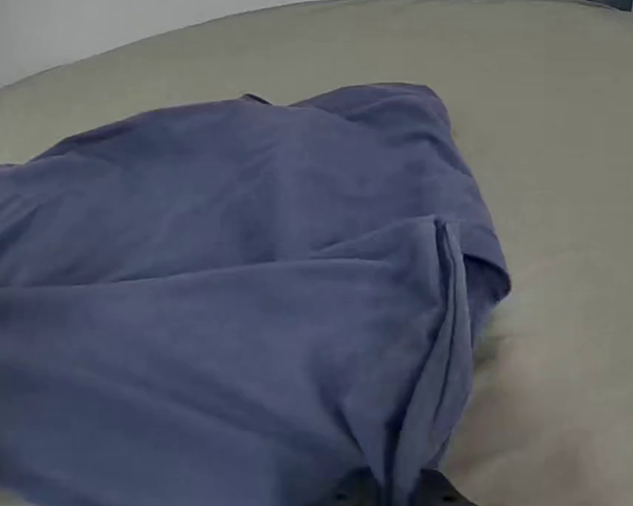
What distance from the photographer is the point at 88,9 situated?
90.6 centimetres

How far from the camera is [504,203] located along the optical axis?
236 mm

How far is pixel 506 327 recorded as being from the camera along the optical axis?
177mm

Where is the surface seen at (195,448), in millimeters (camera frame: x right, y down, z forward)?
(-51, 76, 152)

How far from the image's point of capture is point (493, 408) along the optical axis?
154mm

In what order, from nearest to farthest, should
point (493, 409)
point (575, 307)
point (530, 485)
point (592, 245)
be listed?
point (530, 485) → point (493, 409) → point (575, 307) → point (592, 245)

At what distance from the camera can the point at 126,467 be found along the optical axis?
6.02 inches

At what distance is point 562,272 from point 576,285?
0.036 feet

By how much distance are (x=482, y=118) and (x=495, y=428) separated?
252 millimetres

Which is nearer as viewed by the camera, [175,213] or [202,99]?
[175,213]

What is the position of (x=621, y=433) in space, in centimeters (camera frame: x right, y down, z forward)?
(12.4, 7.4, 13.0)

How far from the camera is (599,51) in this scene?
0.416m

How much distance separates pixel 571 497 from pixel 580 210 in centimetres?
17.0

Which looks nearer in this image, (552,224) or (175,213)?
(552,224)

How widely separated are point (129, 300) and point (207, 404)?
0.243 feet

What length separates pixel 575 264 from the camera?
193mm

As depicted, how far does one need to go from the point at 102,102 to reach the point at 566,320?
2.075 ft

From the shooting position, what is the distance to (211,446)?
0.151 metres

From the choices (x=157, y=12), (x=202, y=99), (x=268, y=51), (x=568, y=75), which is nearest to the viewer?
(x=568, y=75)

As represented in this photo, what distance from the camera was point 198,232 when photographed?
237mm

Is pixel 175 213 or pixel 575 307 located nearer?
pixel 575 307

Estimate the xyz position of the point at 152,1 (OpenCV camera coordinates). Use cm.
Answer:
(-42.8, -61.4, 88.5)

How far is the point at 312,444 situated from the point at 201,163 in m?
0.207
